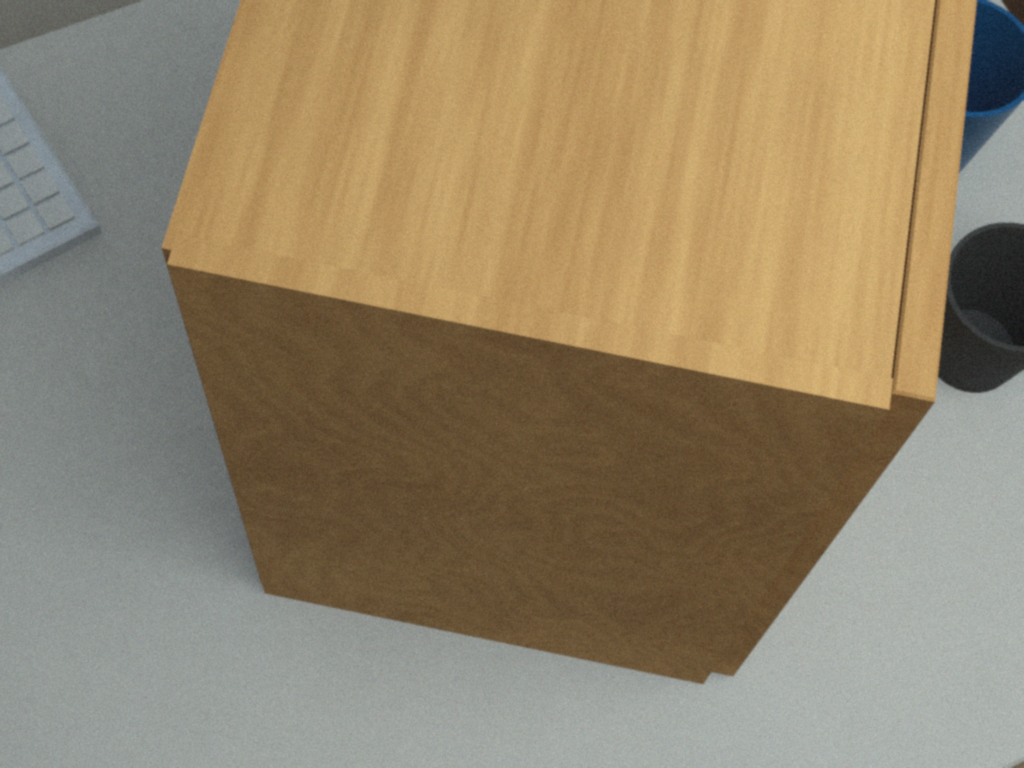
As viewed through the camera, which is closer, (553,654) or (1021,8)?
(553,654)

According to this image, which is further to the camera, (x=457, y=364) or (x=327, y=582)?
(x=327, y=582)

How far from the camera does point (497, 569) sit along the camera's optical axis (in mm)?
769

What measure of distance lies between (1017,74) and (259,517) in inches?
19.38

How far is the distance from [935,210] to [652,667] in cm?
37.5

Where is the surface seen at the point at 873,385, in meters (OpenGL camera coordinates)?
(0.116, 0.000, -0.537)

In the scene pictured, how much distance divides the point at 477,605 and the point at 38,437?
10.56 inches

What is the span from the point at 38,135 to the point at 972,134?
0.530m

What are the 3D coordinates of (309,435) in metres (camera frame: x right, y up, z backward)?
(-0.079, -0.020, -0.659)

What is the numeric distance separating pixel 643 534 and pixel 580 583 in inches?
3.36

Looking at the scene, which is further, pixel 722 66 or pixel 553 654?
pixel 553 654

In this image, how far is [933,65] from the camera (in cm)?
58.8

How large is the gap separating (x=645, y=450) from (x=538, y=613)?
0.236m

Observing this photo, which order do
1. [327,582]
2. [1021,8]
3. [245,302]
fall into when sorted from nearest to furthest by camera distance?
[245,302]
[327,582]
[1021,8]

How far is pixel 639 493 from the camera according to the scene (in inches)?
25.41

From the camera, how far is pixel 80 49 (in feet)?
3.332

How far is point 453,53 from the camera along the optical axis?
0.579 meters

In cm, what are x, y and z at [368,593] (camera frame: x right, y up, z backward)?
(-7.2, -10.6, -84.9)

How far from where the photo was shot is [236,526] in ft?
2.960

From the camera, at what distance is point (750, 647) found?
826 millimetres

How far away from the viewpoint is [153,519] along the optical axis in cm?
90.1

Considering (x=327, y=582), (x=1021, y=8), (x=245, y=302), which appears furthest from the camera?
(x=1021, y=8)

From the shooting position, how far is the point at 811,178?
0.567m
